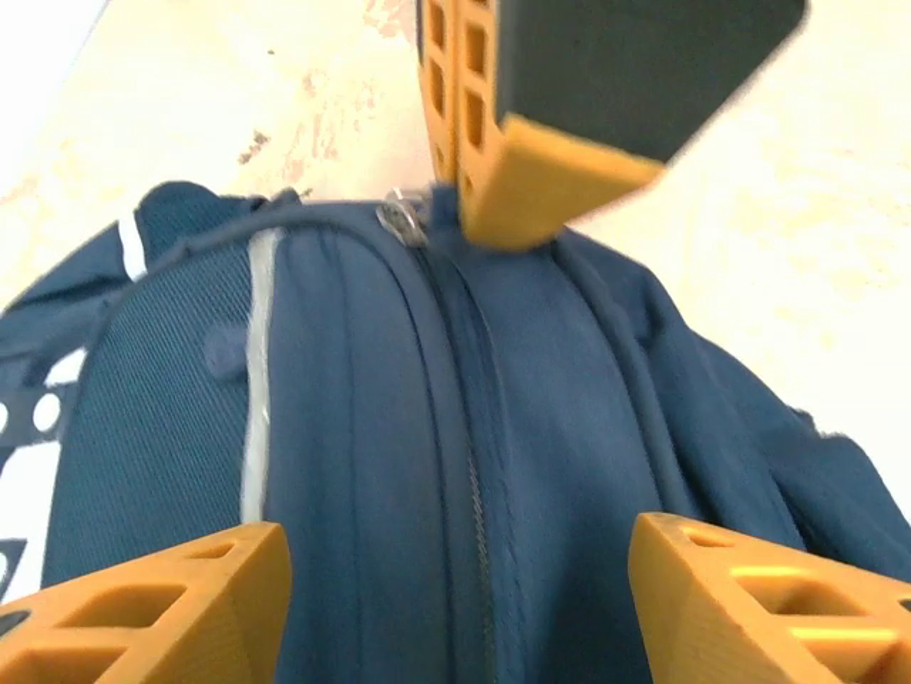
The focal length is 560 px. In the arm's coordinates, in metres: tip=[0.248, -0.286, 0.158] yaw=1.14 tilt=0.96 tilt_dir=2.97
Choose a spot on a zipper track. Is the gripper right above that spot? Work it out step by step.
Zipper track: at (470, 470)
Going straight down, the gripper lands at: (478, 549)
Offset right in the picture ≈ -0.001 m
Offset up in the picture ≈ 0.014 m
Picture right, in the arm's axes = (cos(yaw), sin(yaw)) = (cos(1.14), sin(1.14)) = (0.418, 0.909)
Picture up, in the arm's axes = (-sin(yaw), cos(yaw)) = (-0.909, 0.418)
Move = offset right × picture right + offset up × picture up = -0.001 × (0.418, 0.909) + 0.014 × (-0.909, 0.418) = (-0.013, 0.005) m
Target = tip + move = (0.248, -0.286) + (-0.013, 0.005) = (0.235, -0.281) m
Distance to move = √((-0.013)² + 0.005²) = 0.014 m
Lined up (within 0.02 m)? 0.014 < 0.02, so yes
